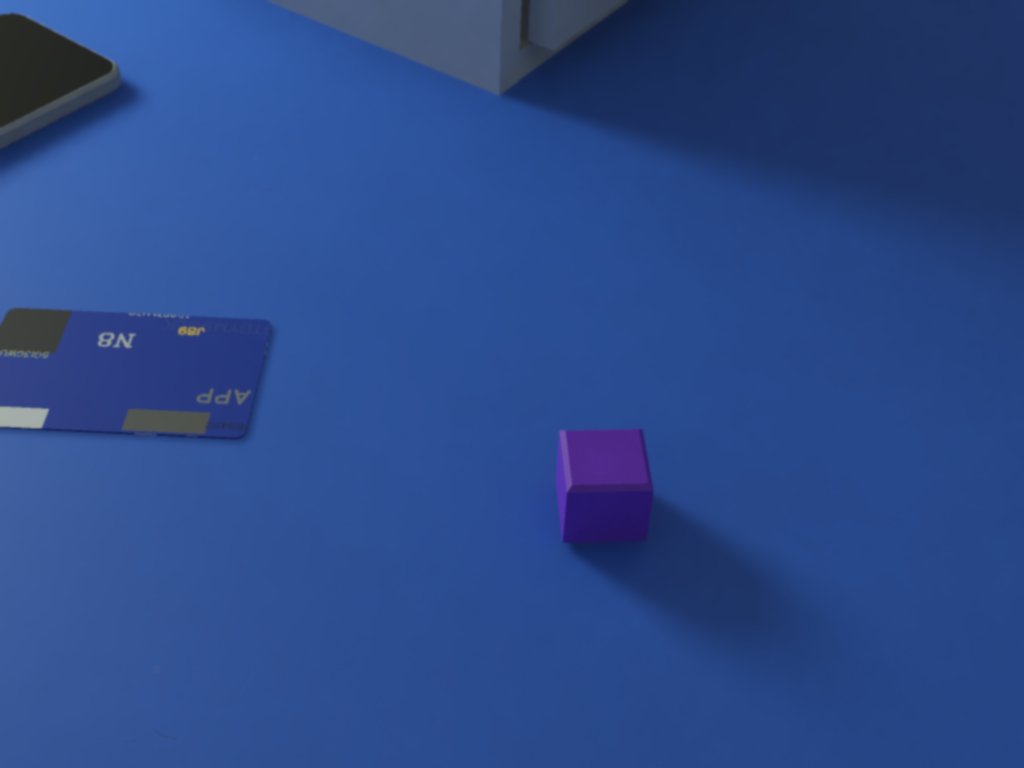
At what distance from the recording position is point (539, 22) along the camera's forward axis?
56.2cm

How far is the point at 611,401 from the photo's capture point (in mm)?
442

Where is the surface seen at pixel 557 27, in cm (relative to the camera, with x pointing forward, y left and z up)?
(56.1, -1.8, 14.0)

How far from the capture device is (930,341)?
46.7 centimetres

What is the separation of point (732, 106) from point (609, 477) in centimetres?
23.5

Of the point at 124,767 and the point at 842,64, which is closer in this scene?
the point at 124,767

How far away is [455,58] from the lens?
1.875ft

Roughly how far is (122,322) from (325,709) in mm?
165

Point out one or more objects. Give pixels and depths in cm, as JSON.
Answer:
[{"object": "cube", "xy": [603, 485], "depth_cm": 38.4}]

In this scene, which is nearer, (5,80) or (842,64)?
(5,80)

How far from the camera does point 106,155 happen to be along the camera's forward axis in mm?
530

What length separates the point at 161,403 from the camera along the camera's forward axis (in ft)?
1.424

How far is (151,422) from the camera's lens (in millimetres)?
428

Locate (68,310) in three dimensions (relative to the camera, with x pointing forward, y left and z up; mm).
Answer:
(464, 144, 24)

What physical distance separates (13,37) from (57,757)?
13.23 inches

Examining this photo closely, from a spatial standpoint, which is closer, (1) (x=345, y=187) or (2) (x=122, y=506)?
(2) (x=122, y=506)

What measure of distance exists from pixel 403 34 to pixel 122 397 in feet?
0.720

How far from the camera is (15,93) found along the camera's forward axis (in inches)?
21.41
